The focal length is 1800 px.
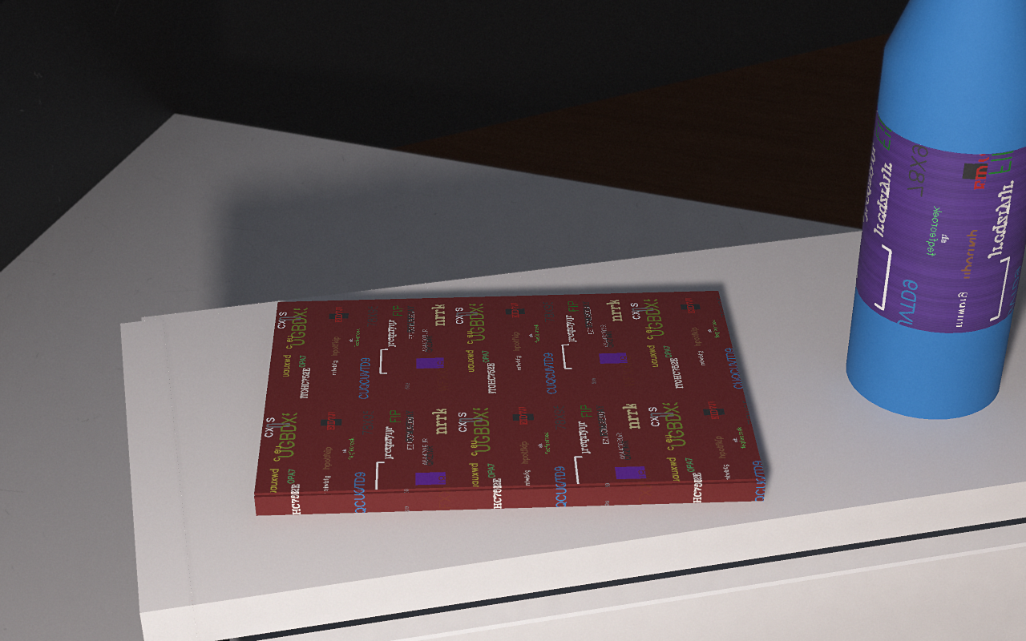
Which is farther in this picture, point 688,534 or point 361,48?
point 361,48

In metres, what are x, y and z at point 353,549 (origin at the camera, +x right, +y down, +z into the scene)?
(-0.056, 0.080, 0.627)

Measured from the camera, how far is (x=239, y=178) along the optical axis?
1.438 m

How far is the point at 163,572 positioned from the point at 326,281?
2.307 ft

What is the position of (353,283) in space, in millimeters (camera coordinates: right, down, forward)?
(-116, -27, 1308)

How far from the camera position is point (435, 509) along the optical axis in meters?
0.643

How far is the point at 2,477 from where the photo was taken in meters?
1.123

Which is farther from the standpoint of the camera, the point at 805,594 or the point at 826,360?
the point at 826,360

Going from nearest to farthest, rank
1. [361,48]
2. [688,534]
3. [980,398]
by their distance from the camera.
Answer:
[688,534] < [980,398] < [361,48]

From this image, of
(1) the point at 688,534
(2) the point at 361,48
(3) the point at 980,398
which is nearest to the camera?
(1) the point at 688,534

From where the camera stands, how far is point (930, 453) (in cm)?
67.0

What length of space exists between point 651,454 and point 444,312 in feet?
0.402

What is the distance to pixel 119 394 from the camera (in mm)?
1195

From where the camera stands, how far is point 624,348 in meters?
0.711

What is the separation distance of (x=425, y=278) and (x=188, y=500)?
673mm

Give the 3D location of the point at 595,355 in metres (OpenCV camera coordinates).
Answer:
(0.033, 0.014, 0.707)

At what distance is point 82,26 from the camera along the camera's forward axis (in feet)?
4.486

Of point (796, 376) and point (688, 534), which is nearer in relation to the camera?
point (688, 534)

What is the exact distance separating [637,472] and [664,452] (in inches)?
0.62

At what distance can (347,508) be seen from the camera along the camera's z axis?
641 millimetres

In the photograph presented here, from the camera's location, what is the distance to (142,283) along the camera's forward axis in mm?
1309

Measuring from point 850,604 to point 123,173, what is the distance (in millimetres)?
929

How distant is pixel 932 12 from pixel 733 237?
29.42 inches
